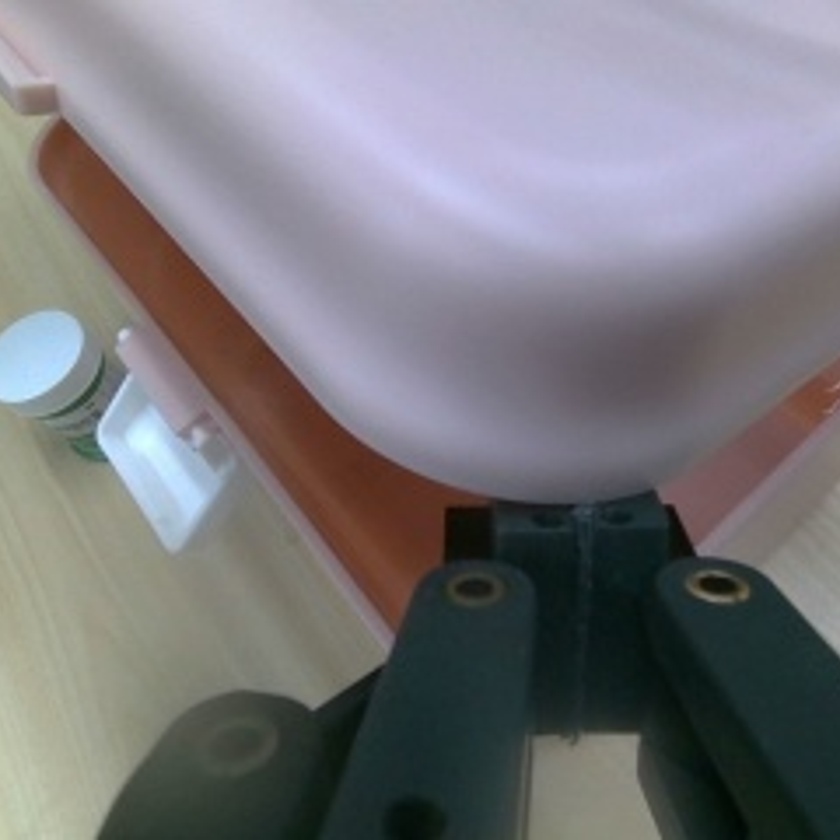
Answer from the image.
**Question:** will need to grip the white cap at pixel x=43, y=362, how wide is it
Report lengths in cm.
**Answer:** Probably around 3.7 cm.

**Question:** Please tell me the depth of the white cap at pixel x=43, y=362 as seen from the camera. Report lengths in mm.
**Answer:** Close to 276 mm.

